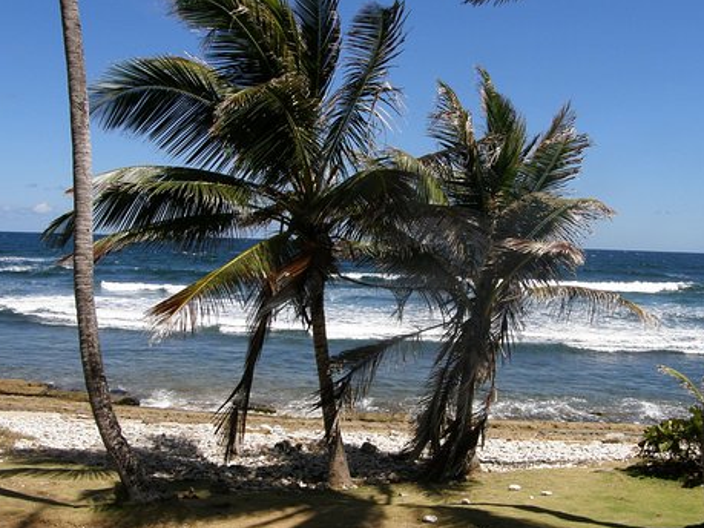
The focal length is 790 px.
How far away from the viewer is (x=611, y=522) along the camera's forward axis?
7.24 meters

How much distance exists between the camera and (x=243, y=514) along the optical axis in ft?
24.2

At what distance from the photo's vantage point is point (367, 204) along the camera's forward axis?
755cm

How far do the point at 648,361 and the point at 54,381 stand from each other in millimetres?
16195

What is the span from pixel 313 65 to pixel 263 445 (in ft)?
18.4

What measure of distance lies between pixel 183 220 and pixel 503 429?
8.56m

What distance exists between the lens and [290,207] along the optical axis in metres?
8.06

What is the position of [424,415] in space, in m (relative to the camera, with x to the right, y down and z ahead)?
(0.82, 1.71, 8.90)

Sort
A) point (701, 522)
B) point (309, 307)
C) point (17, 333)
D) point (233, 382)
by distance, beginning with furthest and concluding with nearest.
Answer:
point (17, 333) > point (233, 382) > point (309, 307) > point (701, 522)

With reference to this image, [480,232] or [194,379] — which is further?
[194,379]

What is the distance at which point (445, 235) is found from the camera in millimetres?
7668

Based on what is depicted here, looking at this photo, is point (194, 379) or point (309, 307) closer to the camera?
point (309, 307)

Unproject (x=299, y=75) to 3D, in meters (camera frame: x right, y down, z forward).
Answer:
(-0.50, -1.82, 7.69)

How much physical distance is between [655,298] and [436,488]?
37907mm

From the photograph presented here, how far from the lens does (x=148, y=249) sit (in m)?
8.77

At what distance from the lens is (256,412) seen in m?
16.1

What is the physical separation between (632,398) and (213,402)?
9.60 m

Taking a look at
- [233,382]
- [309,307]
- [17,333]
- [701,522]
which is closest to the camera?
[701,522]

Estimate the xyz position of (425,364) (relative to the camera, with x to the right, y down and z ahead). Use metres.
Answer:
(2.02, 2.75, 21.52)

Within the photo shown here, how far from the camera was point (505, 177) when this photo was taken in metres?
8.99

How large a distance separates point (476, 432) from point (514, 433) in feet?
17.4

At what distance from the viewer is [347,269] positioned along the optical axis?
9334 millimetres
